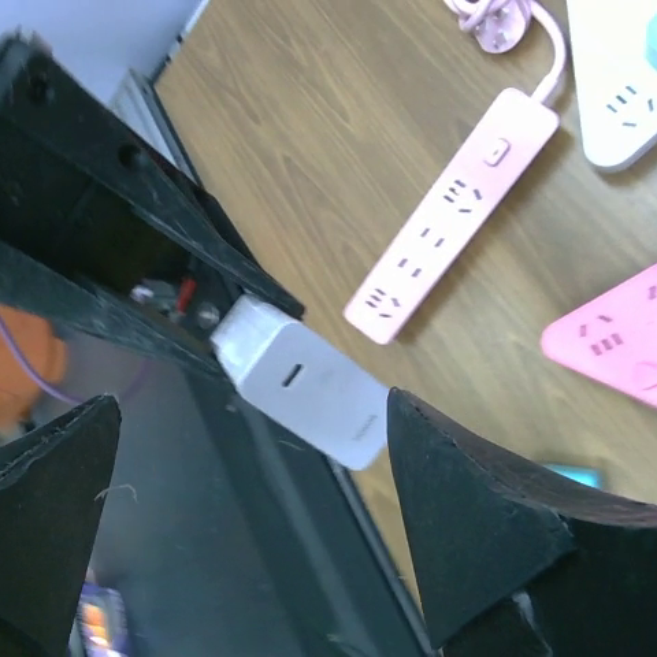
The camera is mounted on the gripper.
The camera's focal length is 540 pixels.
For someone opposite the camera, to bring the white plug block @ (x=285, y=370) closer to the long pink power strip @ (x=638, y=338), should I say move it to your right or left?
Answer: left
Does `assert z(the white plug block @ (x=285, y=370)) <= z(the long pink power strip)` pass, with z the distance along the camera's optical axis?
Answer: yes
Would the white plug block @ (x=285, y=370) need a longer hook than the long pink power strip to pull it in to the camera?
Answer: no
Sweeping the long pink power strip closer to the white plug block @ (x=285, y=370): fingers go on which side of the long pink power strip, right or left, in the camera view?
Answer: right
